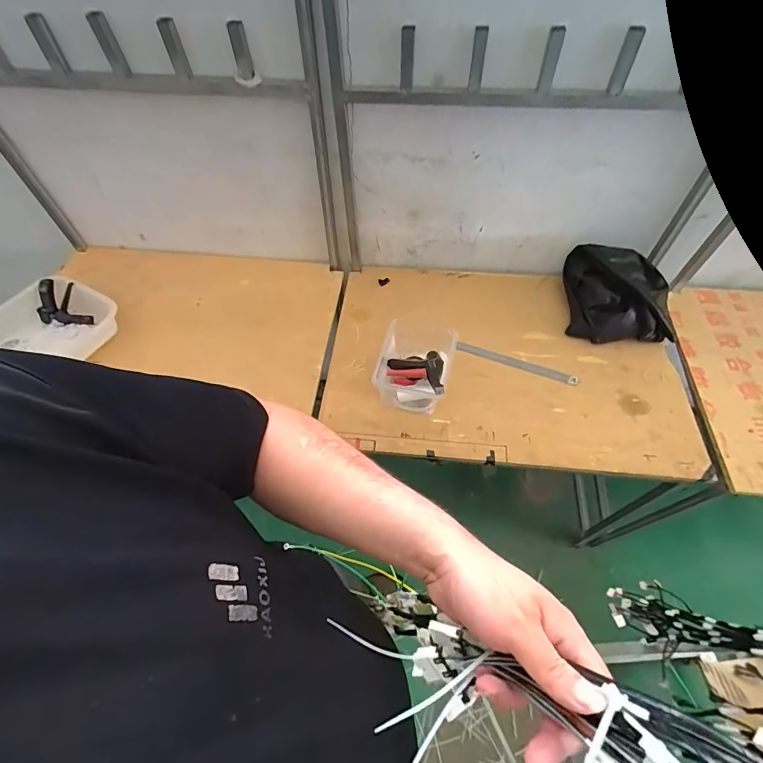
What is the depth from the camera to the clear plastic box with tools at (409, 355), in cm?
96.8
